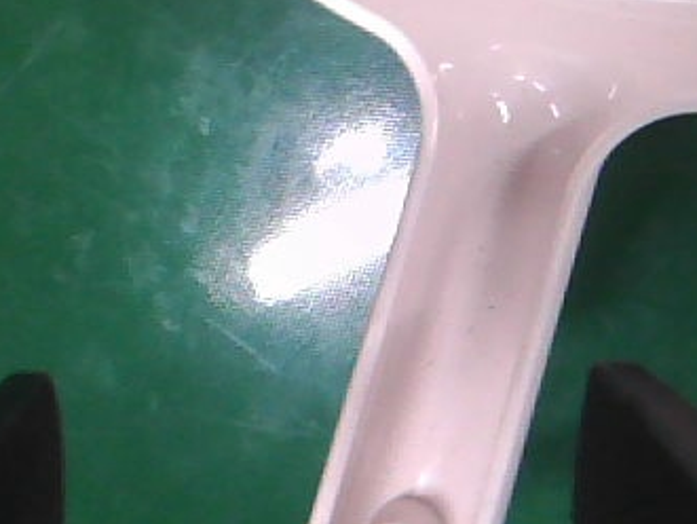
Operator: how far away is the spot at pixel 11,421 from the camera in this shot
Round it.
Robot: The spot at pixel 11,421 sits about 10 centimeters away.
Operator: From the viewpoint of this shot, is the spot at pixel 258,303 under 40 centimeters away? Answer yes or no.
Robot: Yes
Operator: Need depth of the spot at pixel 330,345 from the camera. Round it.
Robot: The spot at pixel 330,345 sits about 27 centimeters away.
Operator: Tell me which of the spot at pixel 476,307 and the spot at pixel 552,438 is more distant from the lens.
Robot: It's the spot at pixel 552,438.
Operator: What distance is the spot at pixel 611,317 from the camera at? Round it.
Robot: Roughly 24 centimeters from the viewpoint.
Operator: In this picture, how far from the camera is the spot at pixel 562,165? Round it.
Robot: About 16 centimeters.
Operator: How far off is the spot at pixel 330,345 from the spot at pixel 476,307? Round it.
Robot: It comes to 10 centimeters.
